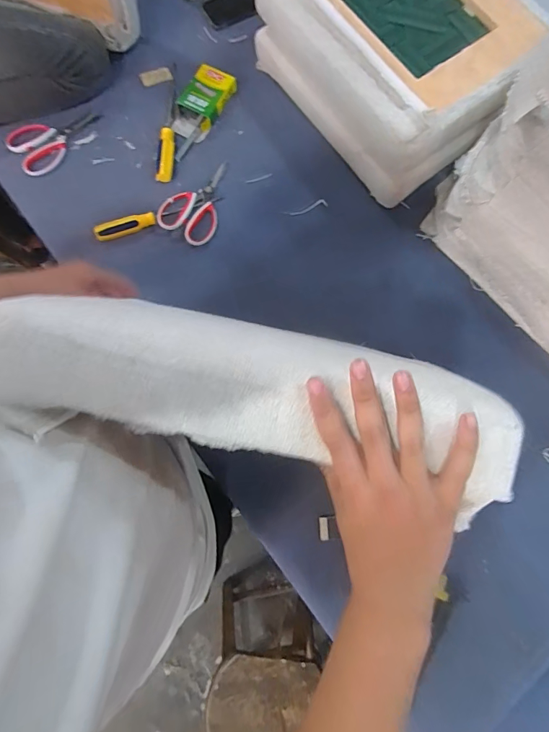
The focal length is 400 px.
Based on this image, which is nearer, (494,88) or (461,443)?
(461,443)

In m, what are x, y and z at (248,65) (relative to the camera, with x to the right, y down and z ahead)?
(-0.059, -0.668, 0.844)

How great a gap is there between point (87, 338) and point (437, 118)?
25.16 inches

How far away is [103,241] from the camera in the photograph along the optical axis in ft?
2.597

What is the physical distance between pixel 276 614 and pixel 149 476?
1.153m

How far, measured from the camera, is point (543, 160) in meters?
0.438

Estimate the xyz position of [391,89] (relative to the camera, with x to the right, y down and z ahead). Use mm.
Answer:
(201, -481, 650)

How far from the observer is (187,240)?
768 mm

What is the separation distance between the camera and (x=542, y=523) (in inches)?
28.50

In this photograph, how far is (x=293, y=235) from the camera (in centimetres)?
76.1

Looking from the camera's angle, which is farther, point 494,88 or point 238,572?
point 238,572

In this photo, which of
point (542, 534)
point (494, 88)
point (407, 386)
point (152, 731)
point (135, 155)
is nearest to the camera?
point (407, 386)

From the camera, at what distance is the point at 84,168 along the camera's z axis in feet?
2.733

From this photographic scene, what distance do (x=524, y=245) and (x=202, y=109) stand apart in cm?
68.1

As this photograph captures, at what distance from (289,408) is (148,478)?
0.184 m

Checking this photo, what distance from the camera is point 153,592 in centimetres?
40.2

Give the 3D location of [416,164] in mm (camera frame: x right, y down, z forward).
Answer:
(259, -371, 696)

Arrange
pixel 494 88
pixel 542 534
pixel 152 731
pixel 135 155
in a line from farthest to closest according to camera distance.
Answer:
pixel 152 731
pixel 135 155
pixel 542 534
pixel 494 88

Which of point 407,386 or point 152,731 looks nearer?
point 407,386

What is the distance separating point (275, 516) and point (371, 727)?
0.430m

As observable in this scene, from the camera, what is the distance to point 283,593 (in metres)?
1.360

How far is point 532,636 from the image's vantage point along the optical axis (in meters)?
0.698

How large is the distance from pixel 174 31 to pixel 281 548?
109.9cm
